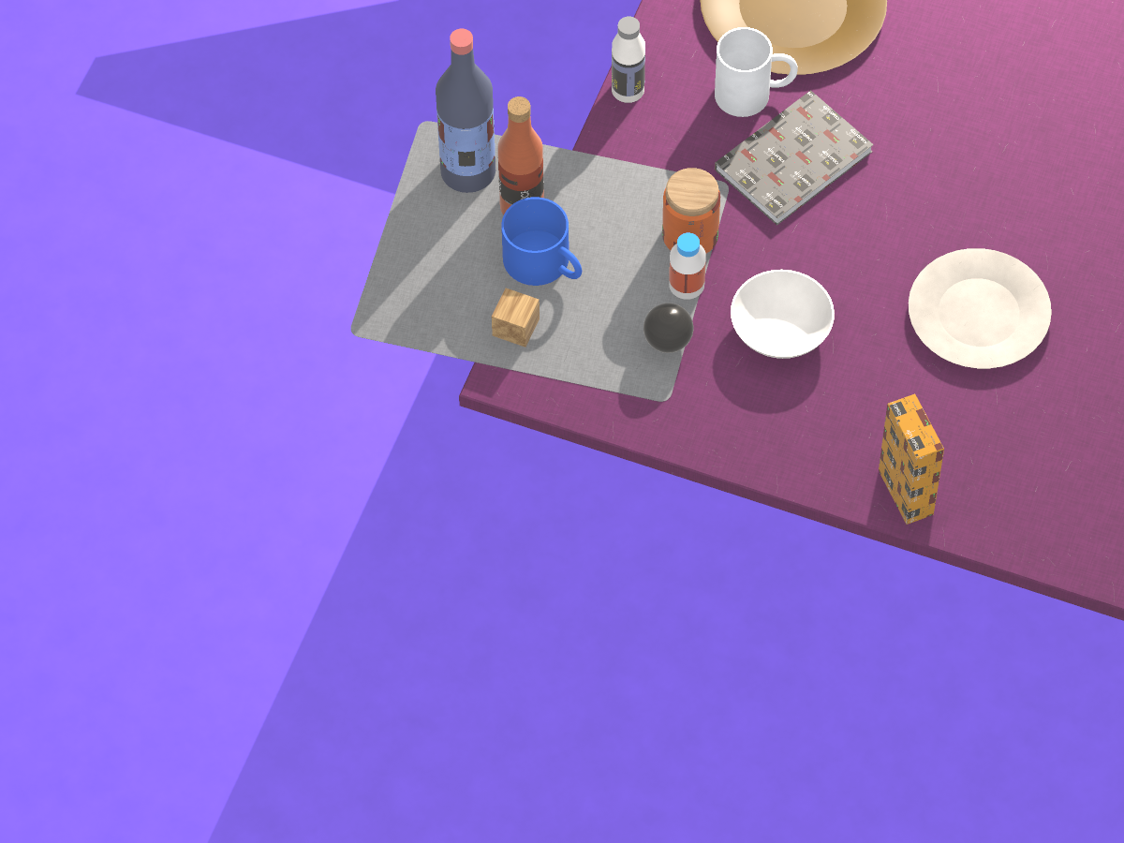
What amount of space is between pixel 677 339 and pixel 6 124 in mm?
1757

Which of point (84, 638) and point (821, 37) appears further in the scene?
point (84, 638)

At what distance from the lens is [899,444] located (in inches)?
182.36

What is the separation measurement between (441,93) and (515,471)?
3.547 ft

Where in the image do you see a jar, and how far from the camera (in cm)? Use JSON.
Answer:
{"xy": [691, 208], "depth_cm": 484.5}

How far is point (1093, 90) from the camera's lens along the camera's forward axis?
5.080 metres

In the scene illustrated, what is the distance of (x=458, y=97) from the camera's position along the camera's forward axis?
4826 millimetres

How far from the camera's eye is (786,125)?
16.510 feet

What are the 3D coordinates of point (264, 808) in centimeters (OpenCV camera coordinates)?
(-44.7, 58.2, 549.0)

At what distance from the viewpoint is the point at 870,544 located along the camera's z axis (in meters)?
5.714

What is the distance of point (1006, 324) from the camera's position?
487.9 centimetres

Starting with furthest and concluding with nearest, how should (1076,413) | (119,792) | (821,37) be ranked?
(119,792) → (821,37) → (1076,413)

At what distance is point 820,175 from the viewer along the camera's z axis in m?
4.988

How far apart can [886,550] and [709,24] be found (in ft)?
3.295

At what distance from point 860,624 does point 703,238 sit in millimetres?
967

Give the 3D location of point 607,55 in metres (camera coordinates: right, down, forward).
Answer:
(0.077, -0.621, 6.205)

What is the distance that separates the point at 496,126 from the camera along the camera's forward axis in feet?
20.113

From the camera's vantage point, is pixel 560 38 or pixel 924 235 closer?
pixel 924 235
